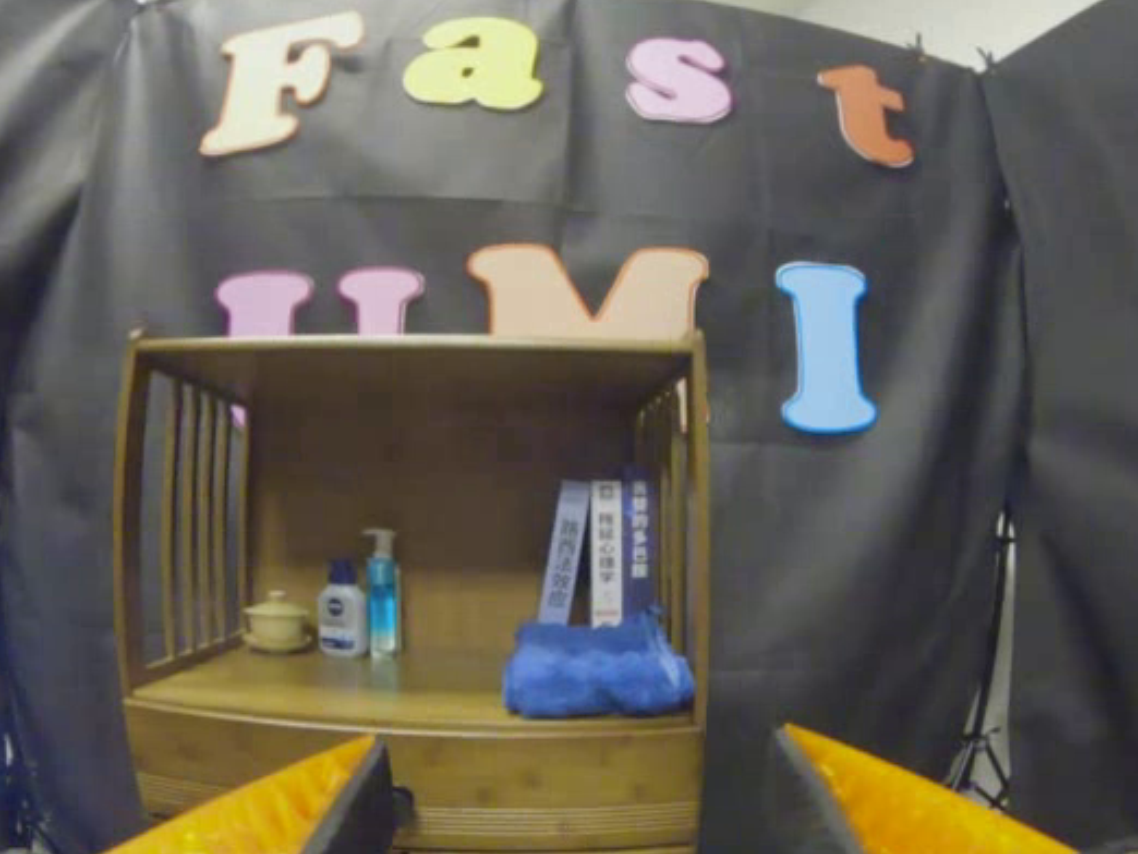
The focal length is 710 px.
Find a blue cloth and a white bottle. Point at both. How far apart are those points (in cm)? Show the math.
Blue cloth: at (591, 669), depth ≈ 63.9 cm
White bottle: at (339, 604), depth ≈ 88.5 cm
Gap across the image ≈ 33.0 cm
Depth gap = 88.5 - 63.9 = 24.6 cm
Straight-line distance = sqrt(gap across the image^2 + depth gap^2) = sqrt(33.0^2 + 24.6^2) = 41.2 cm
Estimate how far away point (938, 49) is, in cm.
139.9
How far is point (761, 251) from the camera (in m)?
1.11
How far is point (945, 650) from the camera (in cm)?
114.6
